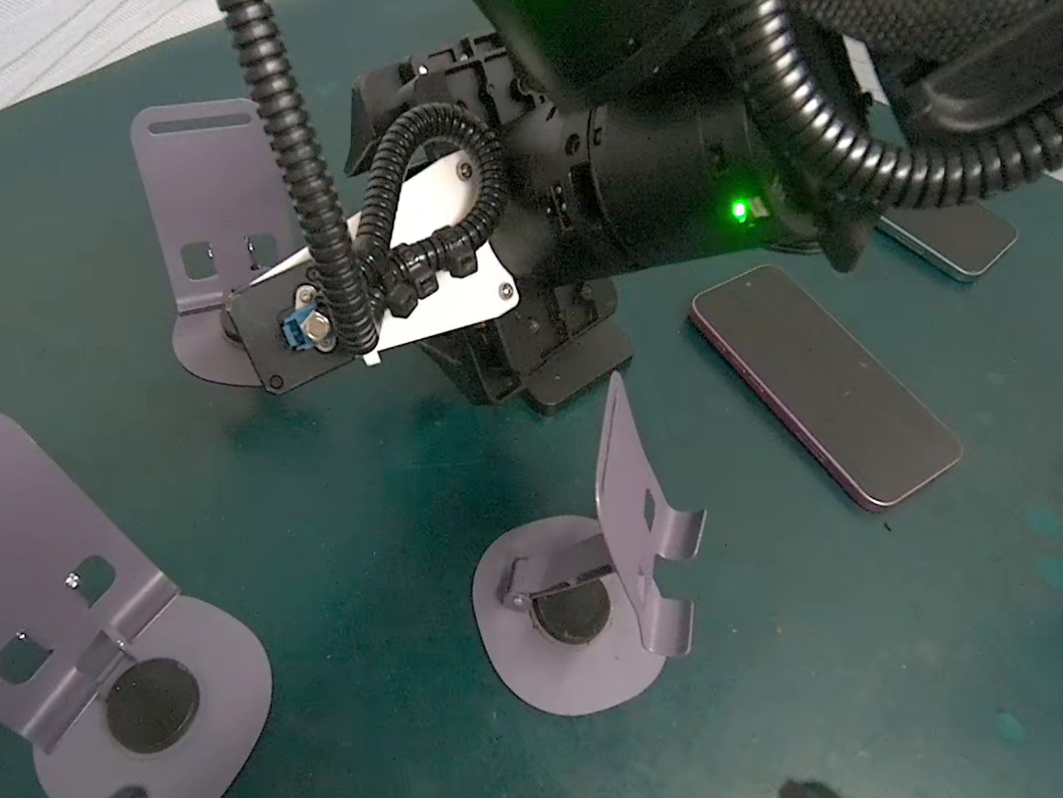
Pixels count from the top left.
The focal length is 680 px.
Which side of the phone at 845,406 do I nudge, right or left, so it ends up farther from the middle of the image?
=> left
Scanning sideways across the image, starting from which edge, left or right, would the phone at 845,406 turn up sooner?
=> right
